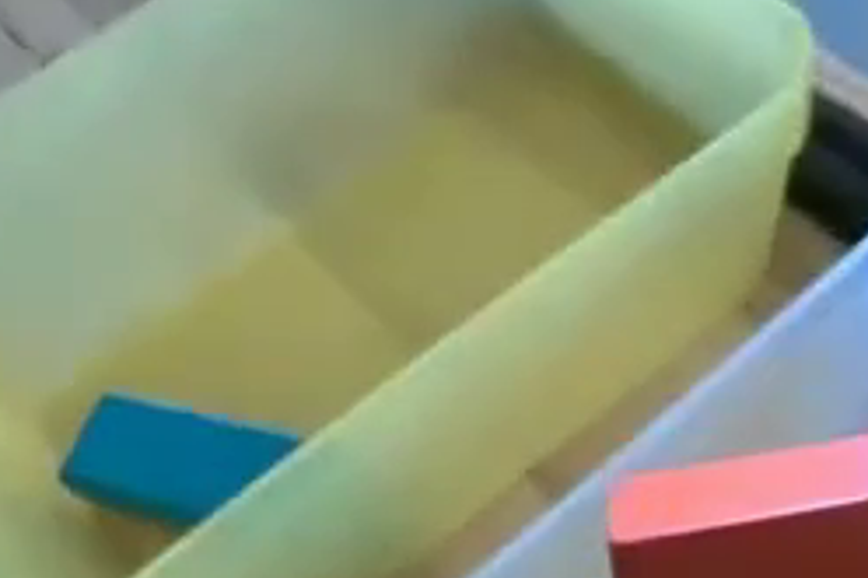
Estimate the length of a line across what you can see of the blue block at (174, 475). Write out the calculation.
Actual size ≈ 2.6 cm
Edge pixels: (164, 519), (191, 410)
Size in the image = √((191 - 164)² + (519 - 410)²) = 112 px
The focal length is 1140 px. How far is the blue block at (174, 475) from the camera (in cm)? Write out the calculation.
Depth = focal length × actual size / size in the image = 1140 × 2.6 / 112 = 26.5 cm
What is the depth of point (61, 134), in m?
0.26
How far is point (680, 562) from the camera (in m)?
0.09
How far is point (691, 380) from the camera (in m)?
0.27
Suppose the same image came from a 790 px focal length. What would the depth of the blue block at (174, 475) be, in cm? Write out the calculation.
Depth = focal length × actual size / size in the image = 790 × 2.6 / 112 = 18.3 cm
